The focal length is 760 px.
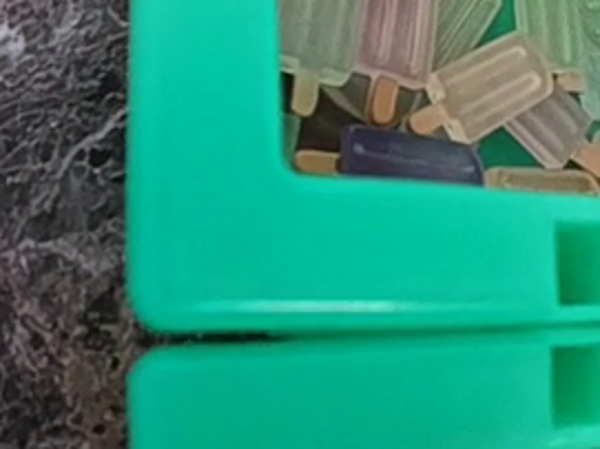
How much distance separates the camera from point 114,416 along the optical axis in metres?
0.134

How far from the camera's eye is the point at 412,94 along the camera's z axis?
0.136 metres

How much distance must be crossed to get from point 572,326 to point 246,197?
0.094 feet

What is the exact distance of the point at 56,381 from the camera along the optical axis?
13.2cm

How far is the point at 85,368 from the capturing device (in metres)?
0.134

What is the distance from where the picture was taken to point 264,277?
5.1cm

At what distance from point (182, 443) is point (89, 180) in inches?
3.90

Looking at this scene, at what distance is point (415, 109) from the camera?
0.448 ft

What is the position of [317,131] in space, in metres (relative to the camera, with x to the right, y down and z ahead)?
(0.003, -0.016, 0.128)

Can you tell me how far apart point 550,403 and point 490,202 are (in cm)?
1.7

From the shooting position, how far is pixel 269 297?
0.166 feet

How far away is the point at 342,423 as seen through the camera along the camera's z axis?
2.06 inches

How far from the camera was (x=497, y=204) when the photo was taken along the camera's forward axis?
0.187ft

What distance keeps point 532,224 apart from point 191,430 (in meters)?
0.030

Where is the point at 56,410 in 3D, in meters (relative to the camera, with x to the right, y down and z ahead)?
(-0.044, 0.034, 0.131)

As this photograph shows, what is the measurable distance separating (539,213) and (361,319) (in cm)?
1.7

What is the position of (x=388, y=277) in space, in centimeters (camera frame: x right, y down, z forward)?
(0.6, 0.4, 5.3)

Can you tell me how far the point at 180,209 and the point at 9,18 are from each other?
0.110 m
